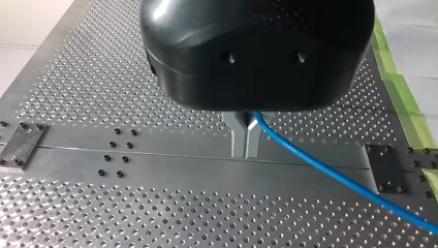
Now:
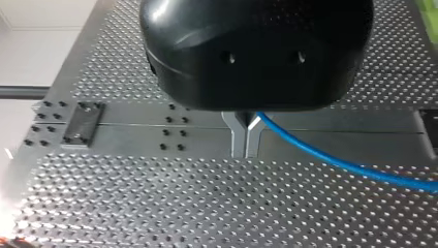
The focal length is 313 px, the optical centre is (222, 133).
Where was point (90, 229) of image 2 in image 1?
out of view
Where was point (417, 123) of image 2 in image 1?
[364, 158]
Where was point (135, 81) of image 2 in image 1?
[84, 103]
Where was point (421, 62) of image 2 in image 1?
[371, 98]
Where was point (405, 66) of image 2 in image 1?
[355, 101]
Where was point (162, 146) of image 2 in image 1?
[101, 172]
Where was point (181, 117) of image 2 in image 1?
[126, 142]
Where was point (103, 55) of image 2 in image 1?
[56, 76]
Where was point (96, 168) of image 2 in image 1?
[28, 194]
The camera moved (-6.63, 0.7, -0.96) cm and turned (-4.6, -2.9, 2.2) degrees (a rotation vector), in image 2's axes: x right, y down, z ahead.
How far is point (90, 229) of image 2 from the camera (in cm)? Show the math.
Match in image 1: out of view, so can't triangulate
Depth: about 45.8 cm
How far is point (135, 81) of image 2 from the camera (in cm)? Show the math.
Match in image 1: (84, 103)
Lens distortion: small
Corrected for the turn = (84, 103) rotated by (4.6, 2.9, -2.2) degrees = (100, 83)
Disparity in x = 100 - 135 = -35 px
Pixels from centre = 100 - 222 = -122 px
Depth = (focal length * move right - pixels from centre * move ahead) / disparity = (313 * (-6.63) - (-122) * (-0.96)) / (-35) = (-2075.19 - 117.12) / (-35) = -2192.31 / (-35) = 62.6 cm
